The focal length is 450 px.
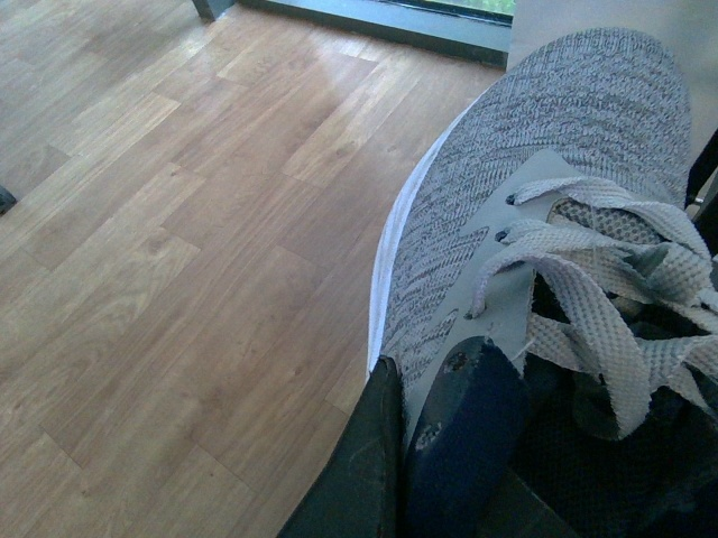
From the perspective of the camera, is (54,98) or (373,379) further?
(54,98)

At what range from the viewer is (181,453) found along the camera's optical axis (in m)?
0.59

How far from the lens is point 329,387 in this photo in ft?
2.00

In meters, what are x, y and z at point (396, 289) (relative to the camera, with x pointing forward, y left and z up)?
(0.118, -0.010, -0.004)

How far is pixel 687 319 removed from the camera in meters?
0.08

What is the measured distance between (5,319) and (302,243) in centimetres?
53.6

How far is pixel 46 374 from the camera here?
0.69m

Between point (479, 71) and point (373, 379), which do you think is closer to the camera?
point (373, 379)

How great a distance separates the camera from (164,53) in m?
1.20

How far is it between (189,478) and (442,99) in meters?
0.81

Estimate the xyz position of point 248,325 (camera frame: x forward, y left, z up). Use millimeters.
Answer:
(683, 168, -78)

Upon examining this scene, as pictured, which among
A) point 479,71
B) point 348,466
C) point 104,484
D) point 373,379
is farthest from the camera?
point 479,71

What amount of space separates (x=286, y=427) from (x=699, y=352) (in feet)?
1.86

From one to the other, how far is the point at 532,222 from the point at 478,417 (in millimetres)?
45

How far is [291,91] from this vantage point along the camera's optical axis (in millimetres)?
1007

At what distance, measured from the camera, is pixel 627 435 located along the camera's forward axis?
0.08m

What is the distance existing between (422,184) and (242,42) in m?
1.22

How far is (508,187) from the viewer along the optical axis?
0.11 meters

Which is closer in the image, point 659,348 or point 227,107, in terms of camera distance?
point 659,348

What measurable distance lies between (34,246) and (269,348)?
563 mm

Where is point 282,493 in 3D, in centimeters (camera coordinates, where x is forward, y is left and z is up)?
(54.8, 9.4, -27.0)

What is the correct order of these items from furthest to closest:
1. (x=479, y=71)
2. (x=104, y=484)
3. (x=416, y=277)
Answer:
(x=479, y=71) → (x=104, y=484) → (x=416, y=277)

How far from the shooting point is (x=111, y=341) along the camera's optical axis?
708 millimetres
